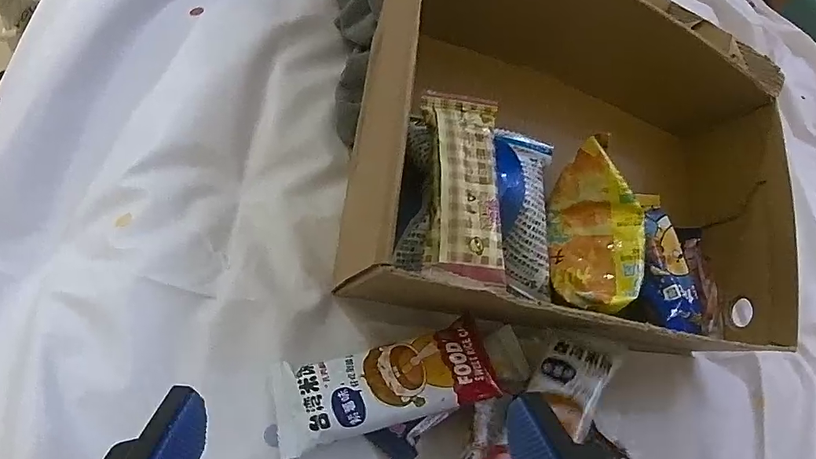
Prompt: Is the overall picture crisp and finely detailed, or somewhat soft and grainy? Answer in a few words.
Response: Somewhat soft and grainy

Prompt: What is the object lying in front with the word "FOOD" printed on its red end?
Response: It is a wrapped rice snack bar in a white and red packet.

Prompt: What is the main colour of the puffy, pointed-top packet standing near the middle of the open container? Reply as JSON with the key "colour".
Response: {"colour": "yellow"}

Prompt: Width across the white rice bar at (380, 391), please. Tell me briefly.
Response: 3.5cm

